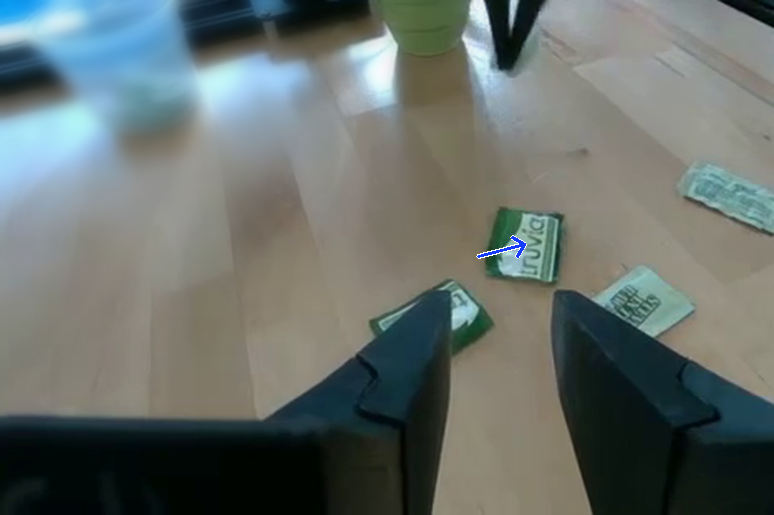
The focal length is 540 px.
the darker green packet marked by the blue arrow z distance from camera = 306 mm
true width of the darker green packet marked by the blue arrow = 41 mm
